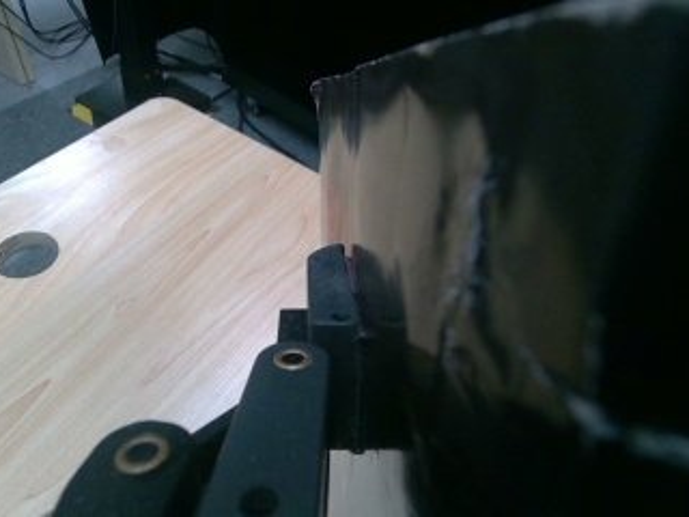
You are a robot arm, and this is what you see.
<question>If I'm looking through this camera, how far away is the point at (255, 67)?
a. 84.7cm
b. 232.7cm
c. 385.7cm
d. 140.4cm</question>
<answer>d.</answer>
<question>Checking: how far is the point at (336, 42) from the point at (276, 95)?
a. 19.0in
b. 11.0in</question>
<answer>b.</answer>
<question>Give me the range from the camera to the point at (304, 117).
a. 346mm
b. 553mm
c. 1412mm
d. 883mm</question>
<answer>c.</answer>
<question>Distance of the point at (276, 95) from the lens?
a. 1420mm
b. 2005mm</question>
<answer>a.</answer>
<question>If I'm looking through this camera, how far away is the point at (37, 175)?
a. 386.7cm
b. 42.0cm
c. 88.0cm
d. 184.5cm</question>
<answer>b.</answer>
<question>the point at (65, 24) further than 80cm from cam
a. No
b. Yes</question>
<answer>b.</answer>
